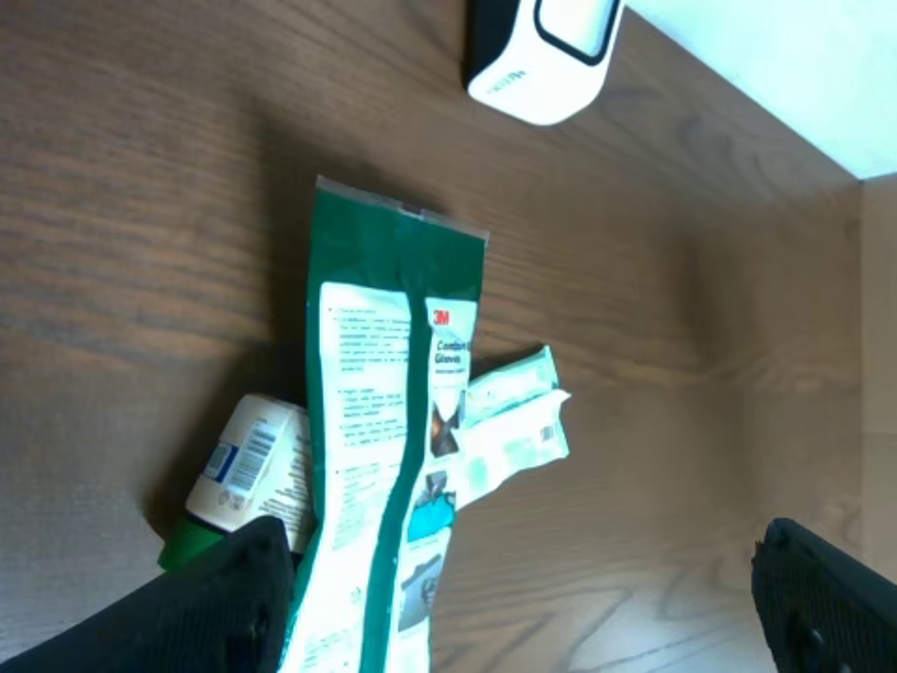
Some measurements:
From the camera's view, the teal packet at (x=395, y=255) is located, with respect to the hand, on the left.
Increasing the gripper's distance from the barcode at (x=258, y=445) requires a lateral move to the right.
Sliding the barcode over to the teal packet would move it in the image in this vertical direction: up.
